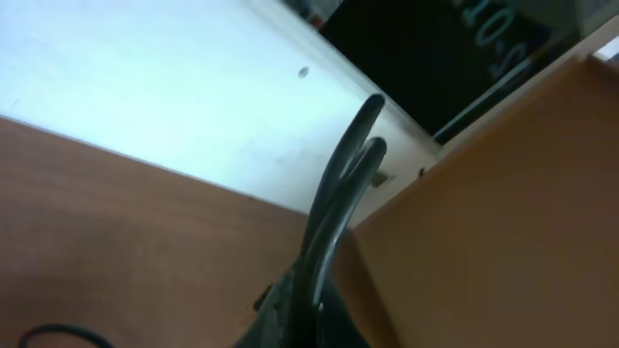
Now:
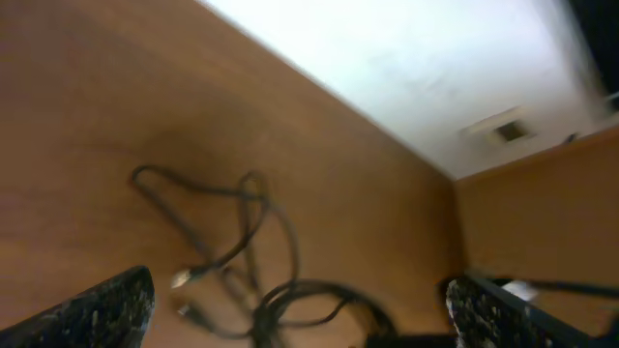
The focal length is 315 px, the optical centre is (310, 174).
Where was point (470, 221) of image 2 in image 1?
[373, 263]
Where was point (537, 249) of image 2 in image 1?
[428, 272]
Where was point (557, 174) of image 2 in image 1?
[423, 203]
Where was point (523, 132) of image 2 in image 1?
[385, 177]
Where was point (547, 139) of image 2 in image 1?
[406, 177]
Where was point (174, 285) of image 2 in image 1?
out of view
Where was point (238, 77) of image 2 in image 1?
[101, 195]
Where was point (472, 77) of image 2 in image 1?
[328, 144]
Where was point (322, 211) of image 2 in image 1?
[220, 304]
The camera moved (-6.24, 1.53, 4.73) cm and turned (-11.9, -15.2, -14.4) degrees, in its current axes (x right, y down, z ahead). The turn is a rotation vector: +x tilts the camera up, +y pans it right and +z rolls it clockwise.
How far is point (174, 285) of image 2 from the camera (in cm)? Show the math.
Same point in image 1: out of view, so can't triangulate
Depth ≈ 35.0 cm
